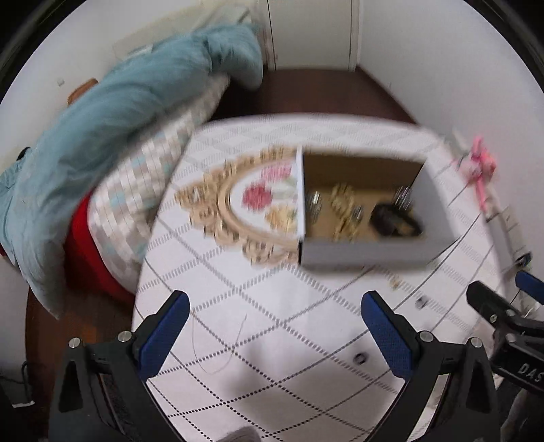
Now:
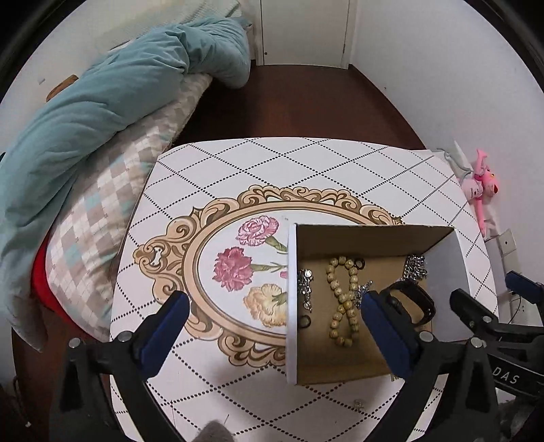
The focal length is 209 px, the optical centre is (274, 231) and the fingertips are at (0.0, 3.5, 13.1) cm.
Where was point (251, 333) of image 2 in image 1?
[270, 240]
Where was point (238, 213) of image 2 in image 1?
[261, 163]
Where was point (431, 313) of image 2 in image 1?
[420, 231]
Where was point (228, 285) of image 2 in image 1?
[253, 208]
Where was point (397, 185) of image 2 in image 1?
[392, 147]
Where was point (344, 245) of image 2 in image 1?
[342, 176]
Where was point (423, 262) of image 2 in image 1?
[408, 194]
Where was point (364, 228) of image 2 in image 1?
[356, 159]
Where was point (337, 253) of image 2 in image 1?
[336, 182]
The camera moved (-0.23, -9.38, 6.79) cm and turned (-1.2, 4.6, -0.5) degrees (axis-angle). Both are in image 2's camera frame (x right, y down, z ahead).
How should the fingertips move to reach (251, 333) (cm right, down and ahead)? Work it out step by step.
In image 1: (270, 240)
Lens distortion: too large to triangulate
Estimated depth ≈ 18.7 cm
Right of the camera ≈ -2.2 cm
Down from the camera ≈ 10.0 cm
From the fingertips = (right, down, depth) - fingertips = (-2.2, 10.0, 18.7) - (0.0, 3.5, 13.1) = (-2.2, 6.5, 5.6) cm
Would closing now pinch that exact spot? no
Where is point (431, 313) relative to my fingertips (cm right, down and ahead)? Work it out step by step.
In image 1: (420, 231)
Lens distortion: too large to triangulate
Estimated depth ≈ 17.1 cm
Right of the camera ≈ 17.6 cm
Down from the camera ≈ 9.3 cm
From the fingertips = (right, down, depth) - fingertips = (17.6, 9.3, 17.1) - (0.0, 3.5, 13.1) = (17.6, 5.8, 4.0) cm
Would closing now pinch that exact spot? no
